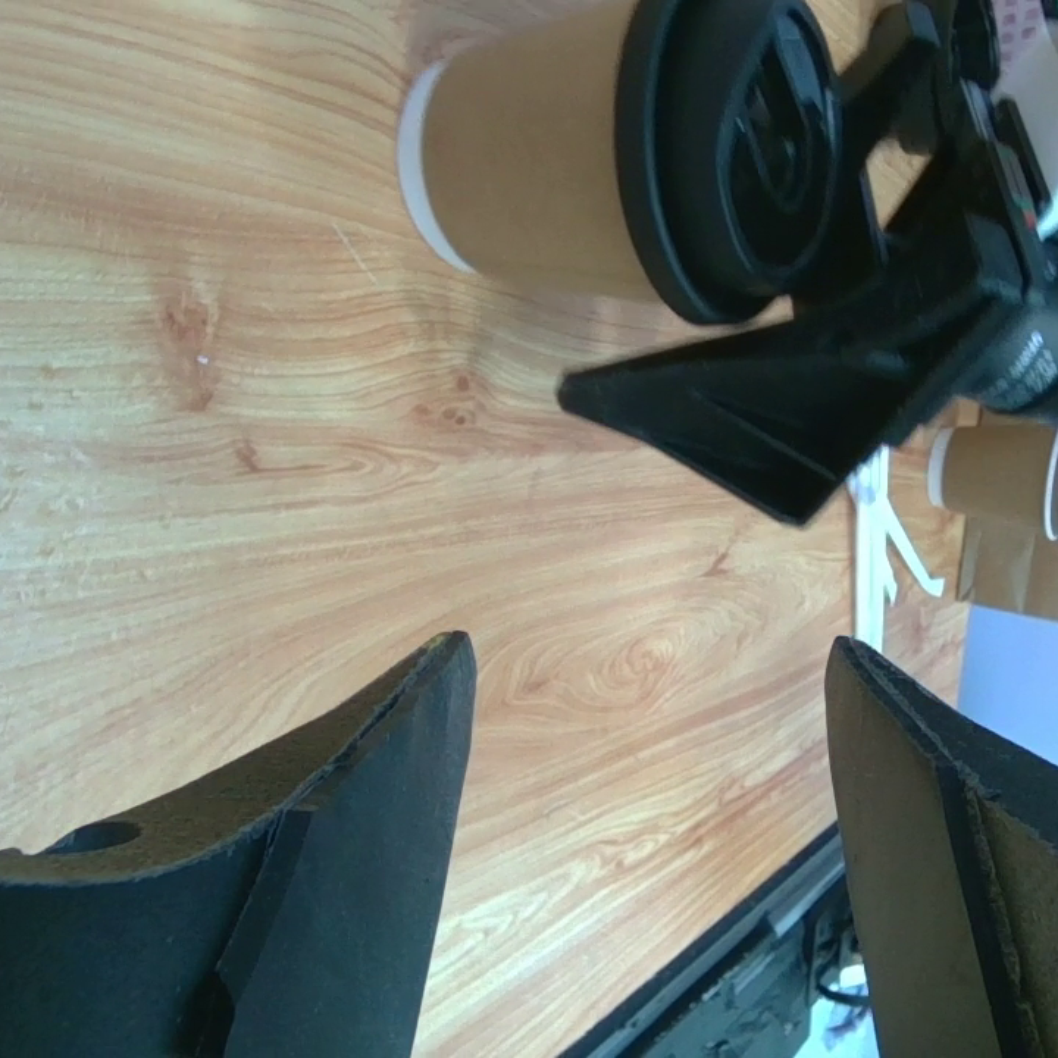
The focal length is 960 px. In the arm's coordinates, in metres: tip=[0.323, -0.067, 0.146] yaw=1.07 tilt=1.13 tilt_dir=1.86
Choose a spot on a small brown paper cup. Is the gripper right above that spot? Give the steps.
Small brown paper cup: at (529, 165)
Where the gripper would land: (164, 556)
Error right in the image ≈ 0.067 m
Error up in the image ≈ 0.094 m
Image right, in the arm's axes = (cos(yaw), sin(yaw)) = (cos(1.07), sin(1.07)) = (0.480, 0.877)
Image up, in the arm's axes = (-sin(yaw), cos(yaw)) = (-0.877, 0.480)
Move = error right × image right + error up × image up = 0.067 × (0.480, 0.877) + 0.094 × (-0.877, 0.480) = (-0.050, 0.104) m
New position = tip + move = (0.323, -0.067) + (-0.050, 0.104) = (0.273, 0.037) m
Length of the move = √((-0.050)² + 0.104²) = 0.115 m
Lined up (within 0.02 m)? 0.115 ≥ 0.02, so no
